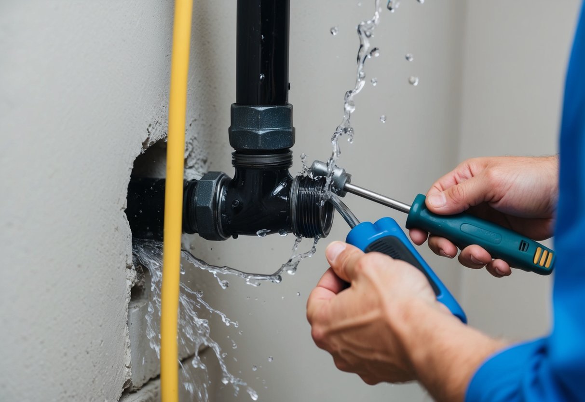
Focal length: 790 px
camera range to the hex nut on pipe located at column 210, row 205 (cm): 67.3
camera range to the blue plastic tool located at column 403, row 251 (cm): 58.5
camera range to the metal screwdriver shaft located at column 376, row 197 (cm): 66.6
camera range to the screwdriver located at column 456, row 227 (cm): 64.0
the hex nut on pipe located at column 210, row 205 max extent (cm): 5.8
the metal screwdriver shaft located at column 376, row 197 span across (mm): 7
